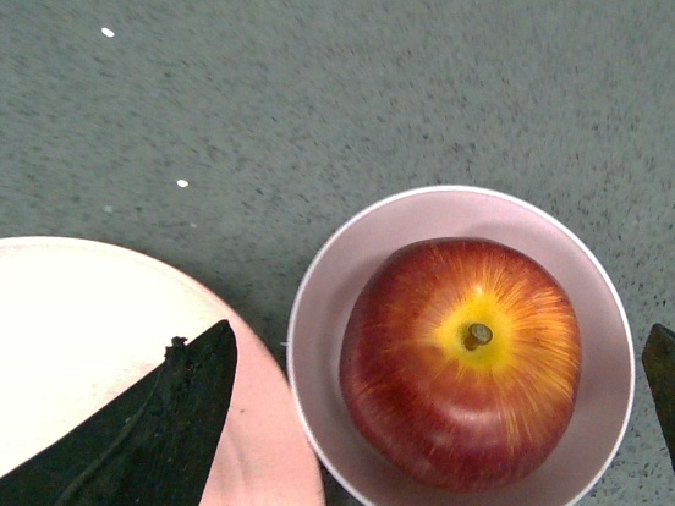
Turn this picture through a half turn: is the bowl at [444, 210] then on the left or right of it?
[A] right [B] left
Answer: [B] left
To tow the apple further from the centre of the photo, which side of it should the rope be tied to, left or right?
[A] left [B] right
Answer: [B] right
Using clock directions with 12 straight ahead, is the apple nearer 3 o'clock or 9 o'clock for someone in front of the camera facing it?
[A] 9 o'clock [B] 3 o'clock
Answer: [A] 9 o'clock
